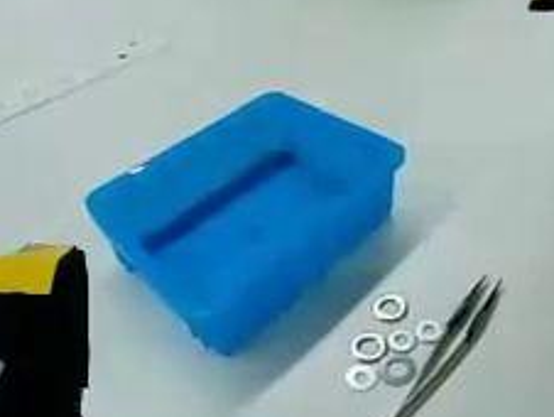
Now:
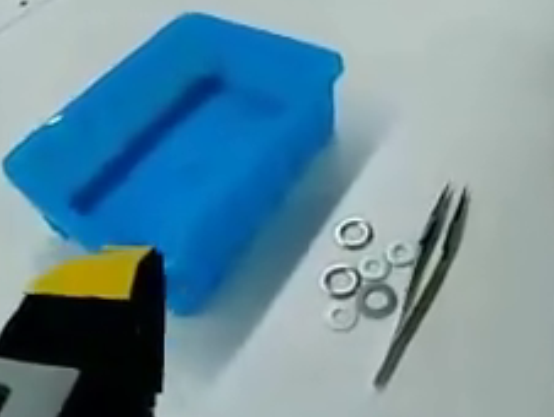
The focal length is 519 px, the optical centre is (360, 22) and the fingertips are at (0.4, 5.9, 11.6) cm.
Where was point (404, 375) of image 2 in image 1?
out of view
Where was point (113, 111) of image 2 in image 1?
[192, 170]
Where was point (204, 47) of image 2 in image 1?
[282, 125]
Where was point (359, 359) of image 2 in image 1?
out of view
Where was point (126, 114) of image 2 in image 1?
[203, 174]
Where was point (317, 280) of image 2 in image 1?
[348, 345]
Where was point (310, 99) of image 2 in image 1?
[370, 184]
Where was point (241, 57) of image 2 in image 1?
[314, 138]
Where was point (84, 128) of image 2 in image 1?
[164, 181]
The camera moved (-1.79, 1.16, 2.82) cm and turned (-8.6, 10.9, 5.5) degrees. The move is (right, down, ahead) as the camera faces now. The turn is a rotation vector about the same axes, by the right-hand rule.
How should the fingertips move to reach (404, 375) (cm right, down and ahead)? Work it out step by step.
Match in image 1: out of view, so can't triangulate
Depth by eye ~ 18.6 cm
Right of the camera ~ 1.9 cm
Down from the camera ~ 15.2 cm
Offset = (right, down, depth) - fingertips = (1.9, 15.2, 18.6) - (0.4, 5.9, 11.6) = (1.5, 9.3, 7.0) cm
Between the fingers? no
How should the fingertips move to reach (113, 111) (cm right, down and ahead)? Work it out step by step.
Match in image 1: (192, 170)
Lens distortion: too large to triangulate
Depth by eye ~ 28.3 cm
Right of the camera ~ -14.7 cm
Down from the camera ~ 5.3 cm
Offset = (right, down, depth) - fingertips = (-14.7, 5.3, 28.3) - (0.4, 5.9, 11.6) = (-15.1, -0.6, 16.7) cm
Between the fingers? no
